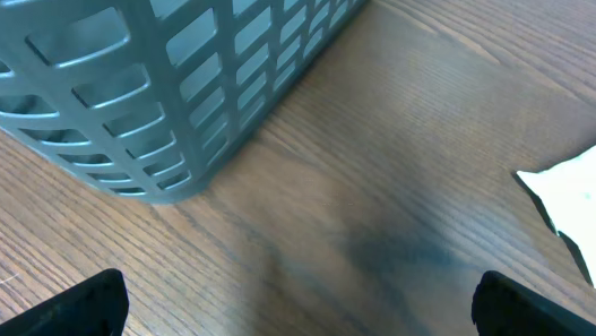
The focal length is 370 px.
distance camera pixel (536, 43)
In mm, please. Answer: 335 millimeters.
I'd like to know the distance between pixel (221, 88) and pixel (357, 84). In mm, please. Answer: 153 millimeters.
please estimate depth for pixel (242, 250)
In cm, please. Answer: 24.2 centimeters.
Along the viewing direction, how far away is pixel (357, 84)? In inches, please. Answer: 12.1 inches.
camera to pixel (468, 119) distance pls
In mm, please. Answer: 294 millimeters.
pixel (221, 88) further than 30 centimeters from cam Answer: No.
